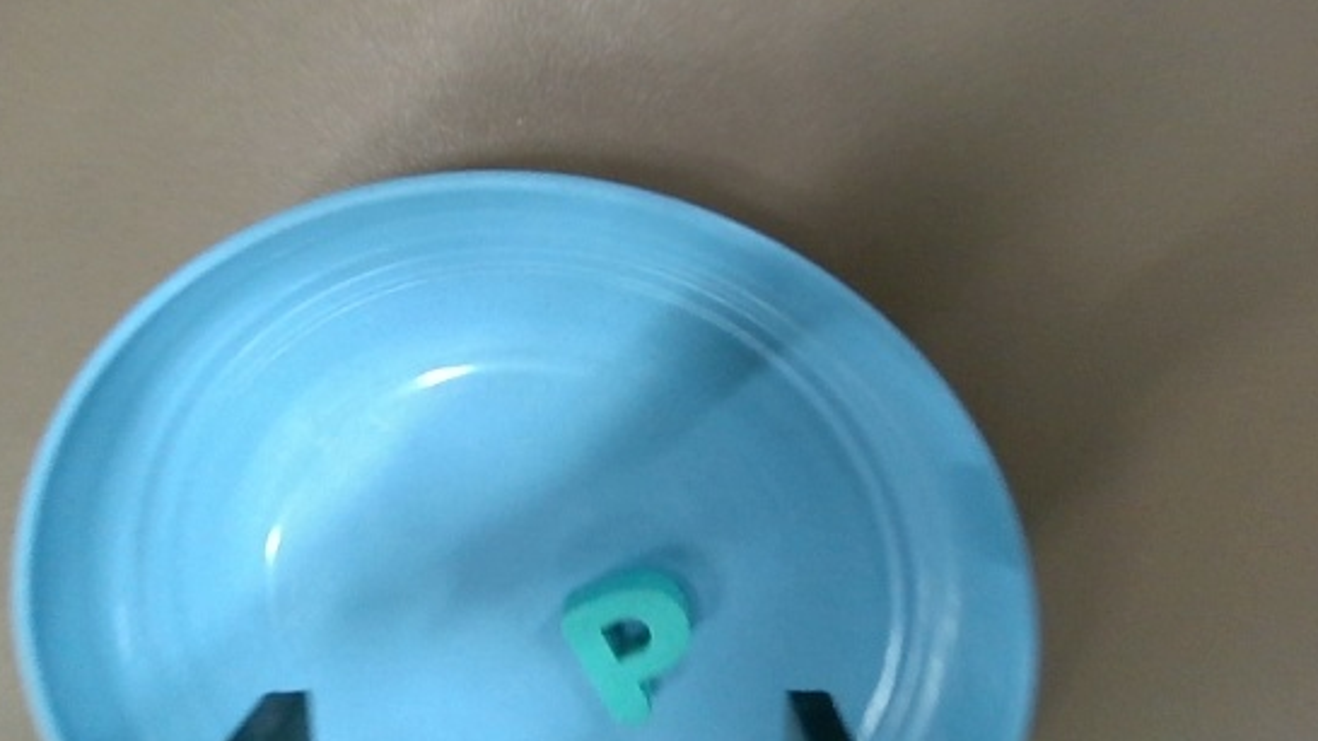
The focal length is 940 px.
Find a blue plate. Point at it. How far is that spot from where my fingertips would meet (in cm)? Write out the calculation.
Where the fingertips would meet: pixel (549, 723), depth: about 16.4 cm
Blue plate: pixel (438, 401), depth: about 18.7 cm
Forward = object depth - fingertip depth = 18.7 - 16.4 = 2.3 cm
Right of the fingertips: about -2.4 cm
Down from the fingertips: about -5.6 cm
Total distance = sqrt(forward^2 + right^2 + down^2) = sqrt(2.3^2 + (-2.4)^2 + (-5.6)^2) = 6.5 cm
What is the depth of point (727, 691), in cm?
20.4
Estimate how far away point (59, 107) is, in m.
0.18
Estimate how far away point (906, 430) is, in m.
0.17
